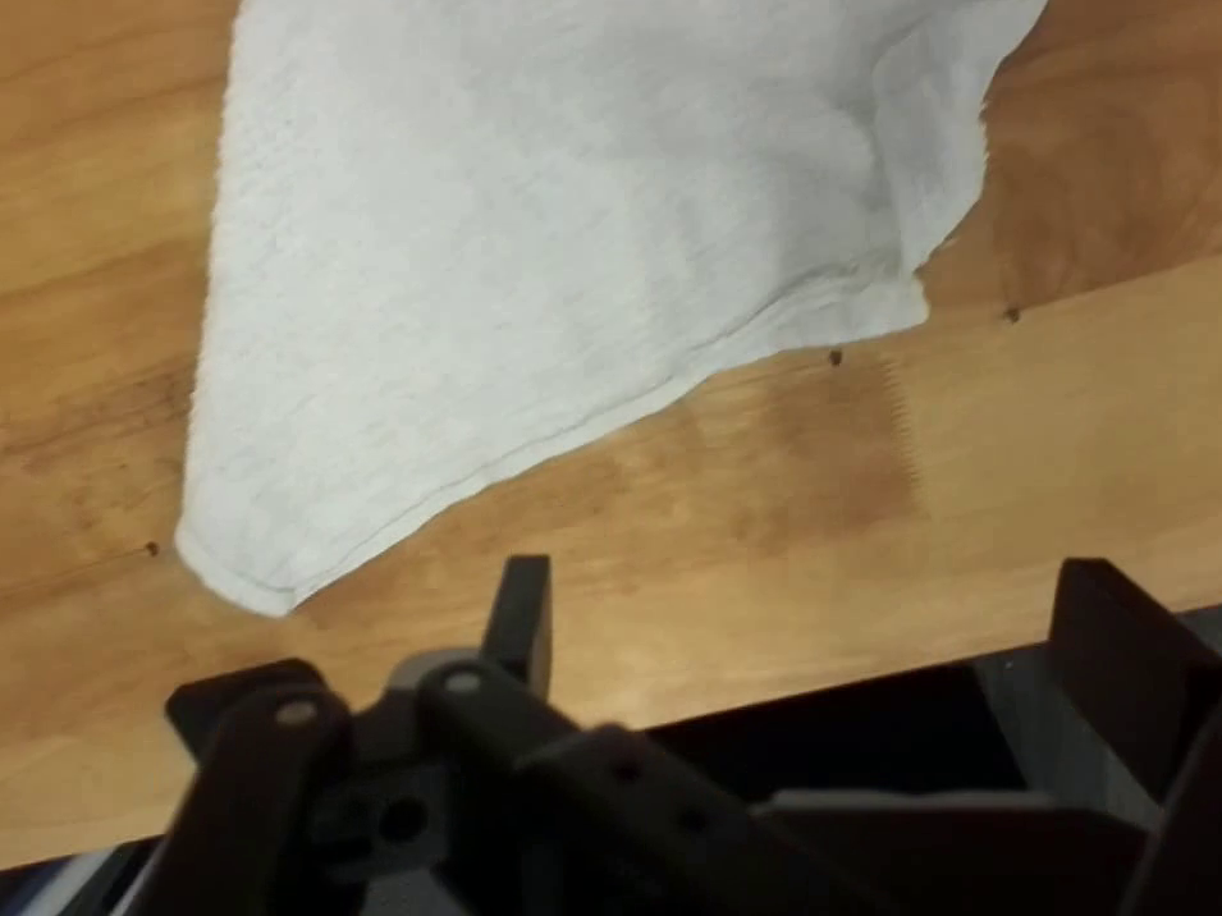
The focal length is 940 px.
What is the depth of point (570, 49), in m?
0.311
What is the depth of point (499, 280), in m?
0.343
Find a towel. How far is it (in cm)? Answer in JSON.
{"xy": [547, 238], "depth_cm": 33.5}
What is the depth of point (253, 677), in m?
0.420
